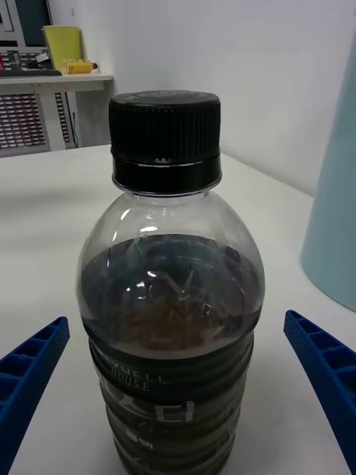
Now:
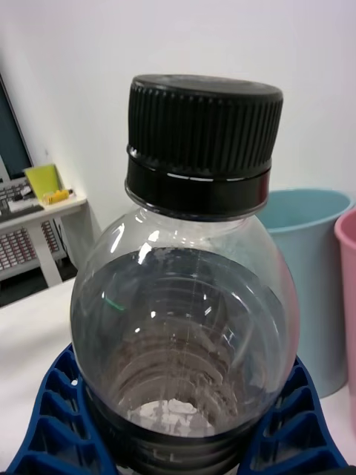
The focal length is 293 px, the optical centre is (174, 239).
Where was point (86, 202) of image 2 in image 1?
[111, 79]
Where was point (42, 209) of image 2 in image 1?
[59, 75]
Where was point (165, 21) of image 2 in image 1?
out of view
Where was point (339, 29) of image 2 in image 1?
out of view
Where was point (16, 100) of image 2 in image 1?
out of view
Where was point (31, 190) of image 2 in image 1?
[49, 57]
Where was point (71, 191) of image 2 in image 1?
[96, 65]
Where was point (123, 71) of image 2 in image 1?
out of view
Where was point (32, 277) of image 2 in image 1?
hidden
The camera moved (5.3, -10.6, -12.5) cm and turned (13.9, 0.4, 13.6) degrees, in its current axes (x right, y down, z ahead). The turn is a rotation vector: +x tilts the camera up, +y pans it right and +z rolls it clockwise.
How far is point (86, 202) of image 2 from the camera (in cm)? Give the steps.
In image 1: (111, 79)
Lens distortion: small
Without the rotation = (111, 79) rotated by (-13.9, -0.4, -13.6) degrees = (90, 178)
Disparity in y = 178 - 202 = -24 px
Pixels from centre = 178 - 239 = -61 px
Depth = (focal length * move down - pixels from centre * move ahead) / disparity = (293 * (-10.6) - (-61) * (-12.5)) / (-24) = (-3105.8 - 762.5) / (-24) = -3868.3 / (-24) = 161.2 cm
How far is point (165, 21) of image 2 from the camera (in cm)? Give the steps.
In image 1: out of view, so can't triangulate
Depth ~ 53.3 cm
